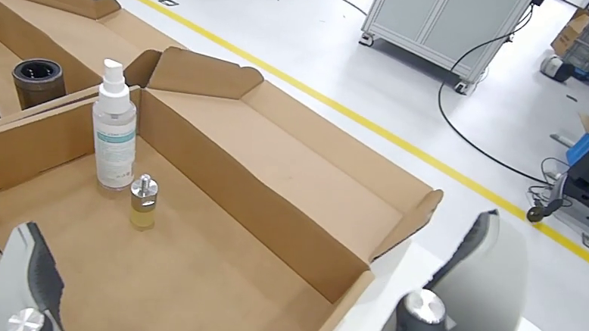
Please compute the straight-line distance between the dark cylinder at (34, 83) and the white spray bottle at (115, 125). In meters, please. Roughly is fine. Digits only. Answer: 0.13
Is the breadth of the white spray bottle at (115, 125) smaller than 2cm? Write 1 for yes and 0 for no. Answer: 0
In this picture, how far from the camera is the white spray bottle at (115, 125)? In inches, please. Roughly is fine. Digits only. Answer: 13
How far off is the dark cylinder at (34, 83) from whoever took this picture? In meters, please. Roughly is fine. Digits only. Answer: 0.38
